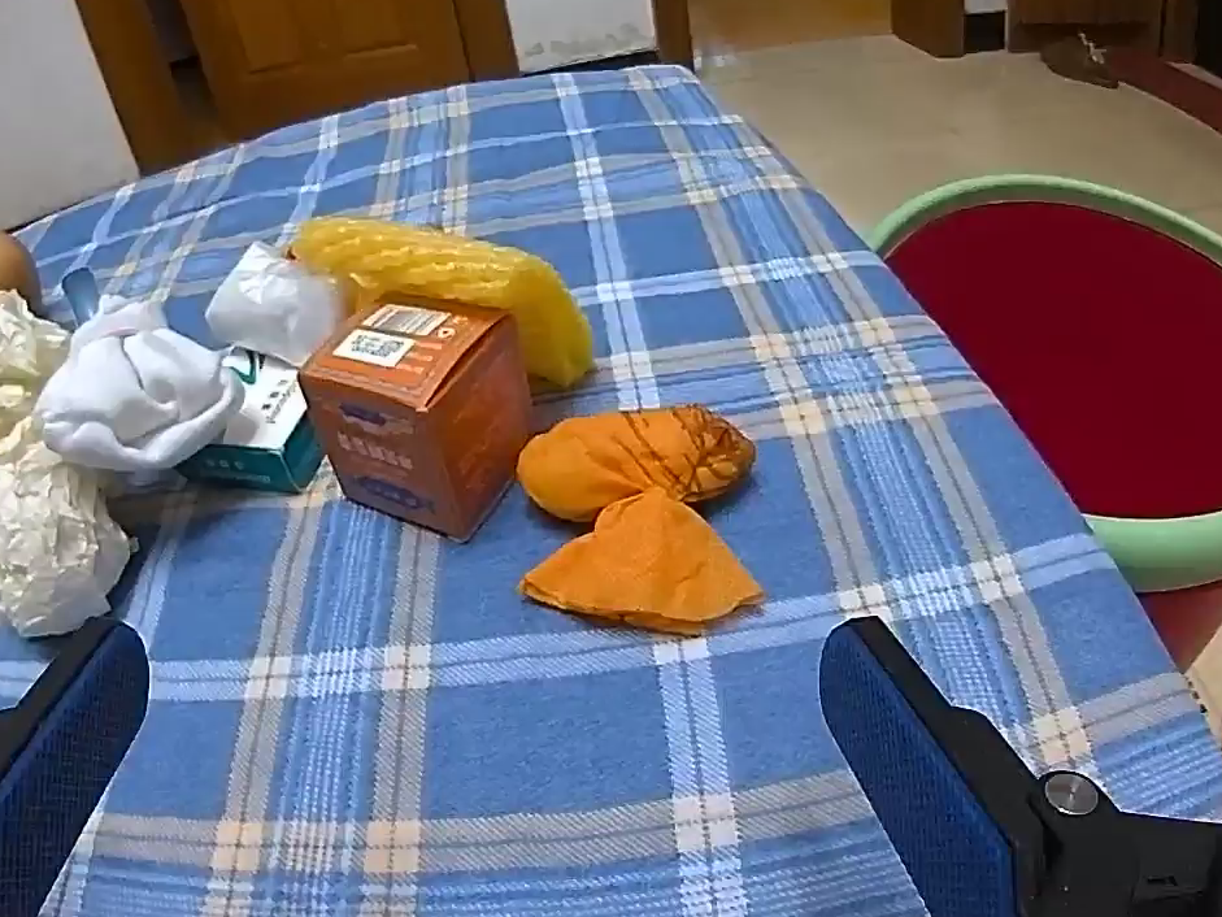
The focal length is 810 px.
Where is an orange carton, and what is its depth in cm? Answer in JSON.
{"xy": [418, 398], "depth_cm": 19.2}
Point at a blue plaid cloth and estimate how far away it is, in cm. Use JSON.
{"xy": [440, 878], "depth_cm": 14.7}
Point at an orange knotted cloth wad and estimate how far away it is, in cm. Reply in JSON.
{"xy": [656, 568], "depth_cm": 18.4}
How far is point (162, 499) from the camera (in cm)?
25.5
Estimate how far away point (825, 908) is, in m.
0.125
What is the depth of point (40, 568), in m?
0.197
